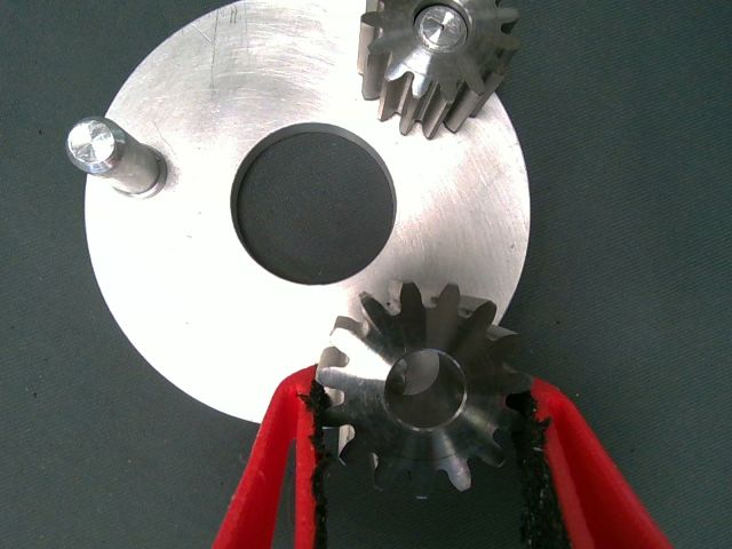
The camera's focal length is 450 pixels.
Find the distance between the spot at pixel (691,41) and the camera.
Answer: 15.6 cm.
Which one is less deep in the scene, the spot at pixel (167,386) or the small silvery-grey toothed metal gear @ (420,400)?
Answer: The small silvery-grey toothed metal gear @ (420,400).
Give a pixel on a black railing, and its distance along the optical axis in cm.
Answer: Not found.
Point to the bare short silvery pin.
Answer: (109,154)
